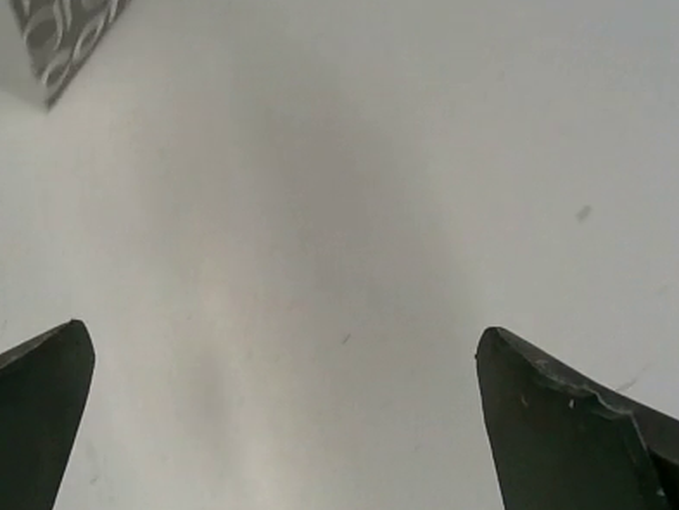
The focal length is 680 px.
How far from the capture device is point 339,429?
373 mm

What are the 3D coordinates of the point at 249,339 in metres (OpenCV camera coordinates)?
(-0.049, 0.046, 0.367)

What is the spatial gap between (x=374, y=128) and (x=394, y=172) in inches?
1.13

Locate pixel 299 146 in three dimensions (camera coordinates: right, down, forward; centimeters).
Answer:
(-2.3, -6.3, 39.2)

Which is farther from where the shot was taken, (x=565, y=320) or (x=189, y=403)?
(x=565, y=320)

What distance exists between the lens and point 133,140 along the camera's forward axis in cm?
36.4

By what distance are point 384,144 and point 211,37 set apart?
0.386 feet

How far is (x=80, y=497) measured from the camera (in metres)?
0.329

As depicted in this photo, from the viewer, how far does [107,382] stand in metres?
0.341

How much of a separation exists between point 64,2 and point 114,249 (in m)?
0.124

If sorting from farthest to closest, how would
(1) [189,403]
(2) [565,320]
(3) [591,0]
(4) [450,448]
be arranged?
(3) [591,0] > (2) [565,320] > (4) [450,448] > (1) [189,403]

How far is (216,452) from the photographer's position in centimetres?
35.2

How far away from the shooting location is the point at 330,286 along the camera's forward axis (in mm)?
384

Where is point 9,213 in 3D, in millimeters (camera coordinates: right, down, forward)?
(-170, -21, 340)

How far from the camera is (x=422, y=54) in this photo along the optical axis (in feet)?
1.392

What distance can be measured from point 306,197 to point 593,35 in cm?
23.6

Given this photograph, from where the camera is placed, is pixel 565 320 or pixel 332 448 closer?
pixel 332 448

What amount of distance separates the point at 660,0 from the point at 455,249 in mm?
248

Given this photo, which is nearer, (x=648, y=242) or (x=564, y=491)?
(x=564, y=491)

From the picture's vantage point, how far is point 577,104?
1.484 feet

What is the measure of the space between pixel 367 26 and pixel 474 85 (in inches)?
3.03

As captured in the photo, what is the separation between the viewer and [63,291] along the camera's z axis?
342mm

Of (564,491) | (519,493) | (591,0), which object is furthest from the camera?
(591,0)
